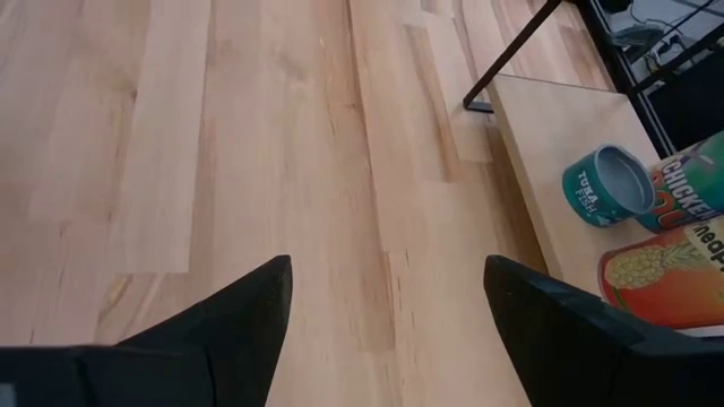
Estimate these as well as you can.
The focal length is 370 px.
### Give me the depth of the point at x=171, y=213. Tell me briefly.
Estimated at 25.1 cm.

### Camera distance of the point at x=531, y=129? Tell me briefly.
Somewhere near 33.8 cm.

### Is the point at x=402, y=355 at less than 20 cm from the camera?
nope

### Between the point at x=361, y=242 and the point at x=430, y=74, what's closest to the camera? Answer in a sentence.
It's the point at x=361, y=242.

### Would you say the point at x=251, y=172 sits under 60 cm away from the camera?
yep

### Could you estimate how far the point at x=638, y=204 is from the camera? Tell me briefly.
Somewhere near 29.7 cm.

